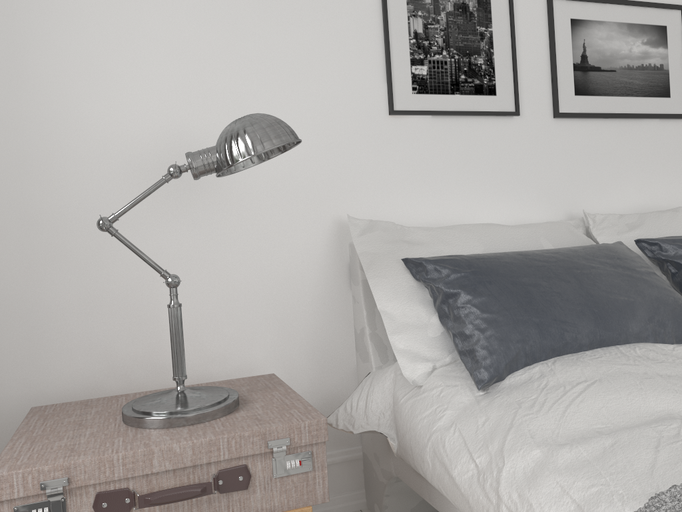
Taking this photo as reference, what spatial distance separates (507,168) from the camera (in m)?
2.27

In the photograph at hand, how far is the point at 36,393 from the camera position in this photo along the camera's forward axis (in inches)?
68.0

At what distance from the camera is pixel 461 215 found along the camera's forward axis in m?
2.20

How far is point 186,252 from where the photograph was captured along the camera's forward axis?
187 cm

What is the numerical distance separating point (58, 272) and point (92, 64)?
2.07 ft

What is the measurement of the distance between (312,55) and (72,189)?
0.89 m

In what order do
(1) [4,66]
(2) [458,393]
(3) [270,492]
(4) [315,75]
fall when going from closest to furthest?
(3) [270,492] < (2) [458,393] < (1) [4,66] < (4) [315,75]

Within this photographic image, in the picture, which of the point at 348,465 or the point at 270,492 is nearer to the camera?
the point at 270,492

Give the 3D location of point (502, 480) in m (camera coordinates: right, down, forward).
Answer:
(0.31, 0.43, 1.14)

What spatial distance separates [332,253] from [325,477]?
898mm

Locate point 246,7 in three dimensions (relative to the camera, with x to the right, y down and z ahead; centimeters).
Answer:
(-31, -81, 193)

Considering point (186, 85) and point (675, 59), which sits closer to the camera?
point (186, 85)

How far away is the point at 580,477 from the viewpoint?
103 cm

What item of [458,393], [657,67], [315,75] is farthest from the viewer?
[657,67]

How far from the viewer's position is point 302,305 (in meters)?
2.00

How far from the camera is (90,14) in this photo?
5.83 ft

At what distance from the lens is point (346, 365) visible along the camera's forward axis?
205cm

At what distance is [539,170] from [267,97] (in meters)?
1.10

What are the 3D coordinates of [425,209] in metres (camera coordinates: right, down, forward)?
(0.31, -0.17, 2.15)

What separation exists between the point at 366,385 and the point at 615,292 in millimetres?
768

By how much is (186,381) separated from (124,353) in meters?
0.21

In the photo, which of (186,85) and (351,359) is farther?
(351,359)

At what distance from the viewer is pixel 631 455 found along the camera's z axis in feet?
3.38
